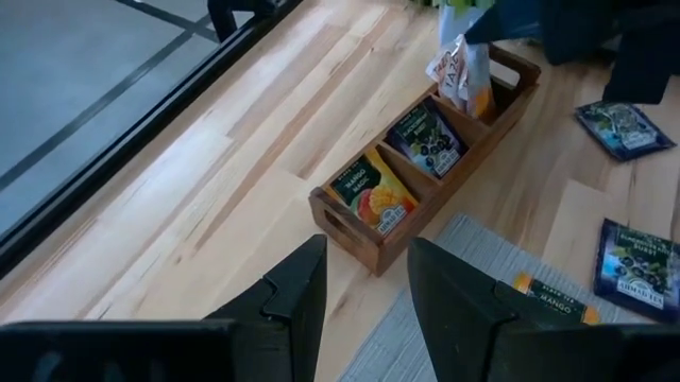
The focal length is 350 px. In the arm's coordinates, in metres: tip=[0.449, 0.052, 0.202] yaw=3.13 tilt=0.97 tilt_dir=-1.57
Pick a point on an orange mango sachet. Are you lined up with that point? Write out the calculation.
Orange mango sachet: pixel (373, 195)
Going straight down, the gripper lands at: (361, 362)
Offset right in the picture ≈ 0.013 m
Offset up in the picture ≈ 0.122 m
Picture right, in the arm's axes = (cos(yaw), sin(yaw)) = (cos(3.13), sin(3.13)) = (-1.000, 0.012)
Picture up, in the arm's axes = (-sin(yaw), cos(yaw)) = (-0.012, -1.000)
Move = offset right × picture right + offset up × picture up = 0.013 × (-1.000, 0.012) + 0.122 × (-0.012, -1.000) = (-0.014, -0.122) m
New position = tip + move = (0.449, 0.052) + (-0.014, -0.122) = (0.435, -0.070) m
Distance to move = √((-0.014)² + (-0.122)²) = 0.123 m
Lined up (within 0.02 m)? 0.123 ≥ 0.02, so no
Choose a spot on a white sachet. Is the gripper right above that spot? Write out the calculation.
White sachet: pixel (460, 72)
Going straight down, the gripper lands at: (361, 362)
Offset right in the picture ≈ 0.094 m
Offset up in the picture ≈ 0.222 m
Picture right, in the arm's axes = (cos(yaw), sin(yaw)) = (cos(3.13), sin(3.13)) = (-1.000, 0.012)
Picture up, in the arm's axes = (-sin(yaw), cos(yaw)) = (-0.012, -1.000)
Move = offset right × picture right + offset up × picture up = 0.094 × (-1.000, 0.012) + 0.222 × (-0.012, -1.000) = (-0.097, -0.221) m
New position = tip + move = (0.449, 0.052) + (-0.097, -0.221) = (0.352, -0.169) m
Distance to move = √((-0.097)² + (-0.221)²) = 0.241 m
Lined up (within 0.02 m)? 0.241 ≥ 0.02, so no
